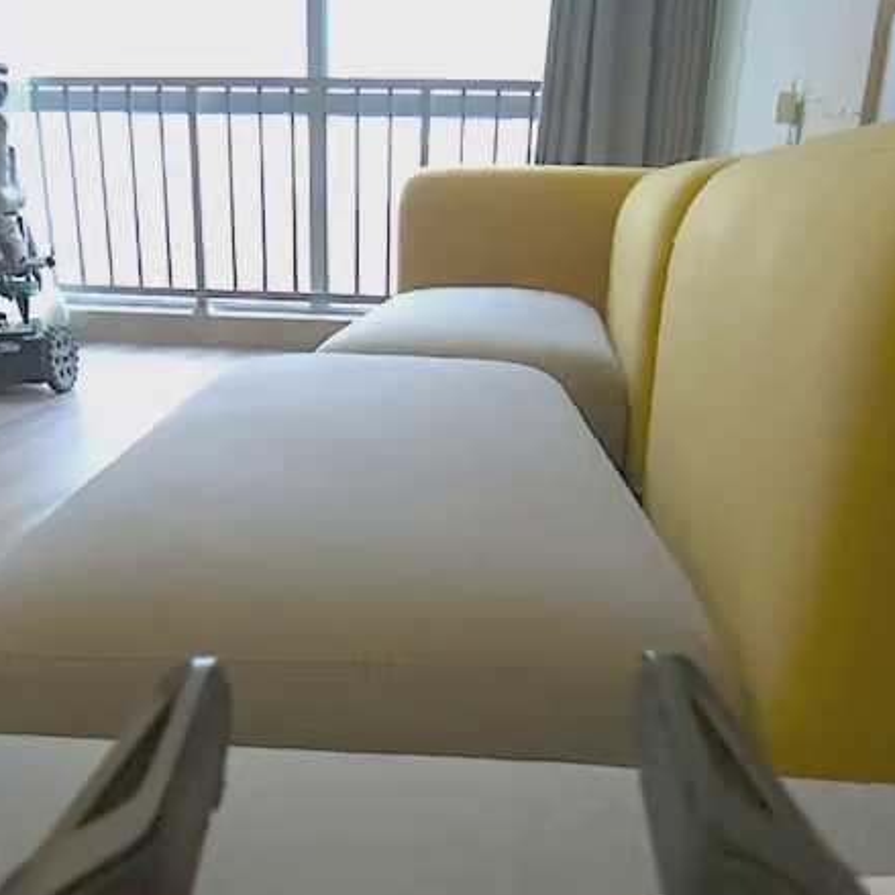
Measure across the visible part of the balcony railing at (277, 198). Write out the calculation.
Actual size ~ 78.4 cm
Edges: (276, 300), (279, 80)
Apparent size = sqrt((279 - 276)**2 + (300 - 80)**2) = 220 px
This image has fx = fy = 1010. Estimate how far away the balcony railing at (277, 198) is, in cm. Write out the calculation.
Distance = focal length * actual size / apparent size = 1010 * 78.4 / 220 = 359.9 cm
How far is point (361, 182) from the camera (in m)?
3.70
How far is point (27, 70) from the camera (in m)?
3.72
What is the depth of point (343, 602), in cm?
67.8
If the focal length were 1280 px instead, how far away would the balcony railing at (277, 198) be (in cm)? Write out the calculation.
Distance = focal length * actual size / apparent size = 1280 * 78.4 / 220 = 456.1 cm
